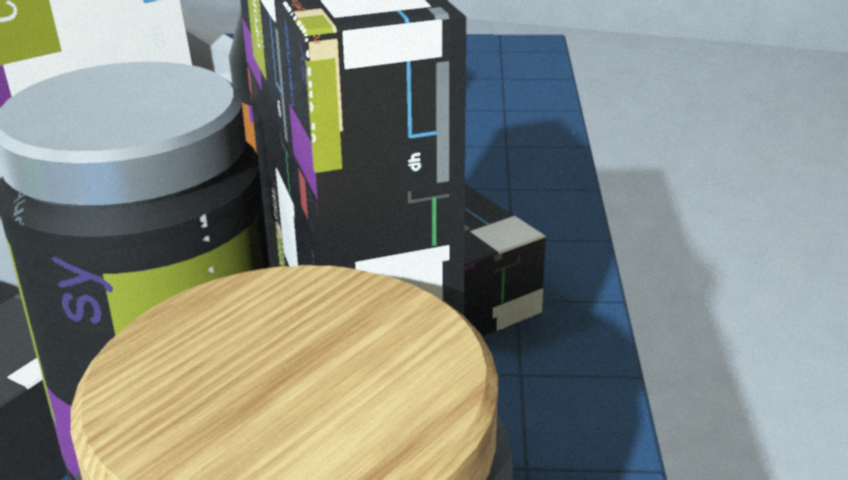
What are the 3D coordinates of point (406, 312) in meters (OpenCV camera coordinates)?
(-0.003, 0.013, 0.186)

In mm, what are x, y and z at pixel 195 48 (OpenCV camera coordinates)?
(-117, -98, 517)

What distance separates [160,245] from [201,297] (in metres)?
0.056

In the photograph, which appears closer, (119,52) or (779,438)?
(119,52)

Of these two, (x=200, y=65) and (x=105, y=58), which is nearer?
(x=105, y=58)

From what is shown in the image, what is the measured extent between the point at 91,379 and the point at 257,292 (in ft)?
0.117

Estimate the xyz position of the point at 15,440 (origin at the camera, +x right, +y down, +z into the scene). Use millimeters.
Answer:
(-131, 64, 322)

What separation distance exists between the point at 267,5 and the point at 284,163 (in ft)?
0.125

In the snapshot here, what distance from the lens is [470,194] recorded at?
1.435 ft

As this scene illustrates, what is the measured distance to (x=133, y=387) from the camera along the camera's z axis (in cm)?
16.8

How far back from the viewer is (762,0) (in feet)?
8.705

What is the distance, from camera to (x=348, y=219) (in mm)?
213

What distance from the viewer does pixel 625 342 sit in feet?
1.339

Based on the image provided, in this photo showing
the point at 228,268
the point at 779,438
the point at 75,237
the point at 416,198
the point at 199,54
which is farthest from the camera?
the point at 779,438

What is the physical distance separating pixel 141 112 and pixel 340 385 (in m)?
0.115

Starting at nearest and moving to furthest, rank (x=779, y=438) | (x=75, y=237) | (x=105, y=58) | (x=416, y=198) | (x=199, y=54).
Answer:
(x=416, y=198)
(x=75, y=237)
(x=105, y=58)
(x=199, y=54)
(x=779, y=438)

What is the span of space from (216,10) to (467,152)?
2625mm

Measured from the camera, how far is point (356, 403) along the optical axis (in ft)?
0.537

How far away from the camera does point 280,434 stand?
0.157 meters

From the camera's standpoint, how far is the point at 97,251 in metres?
0.240

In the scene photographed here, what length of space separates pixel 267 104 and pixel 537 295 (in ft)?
0.642

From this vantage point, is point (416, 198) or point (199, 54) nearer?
point (416, 198)

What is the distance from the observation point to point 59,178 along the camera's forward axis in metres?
0.233
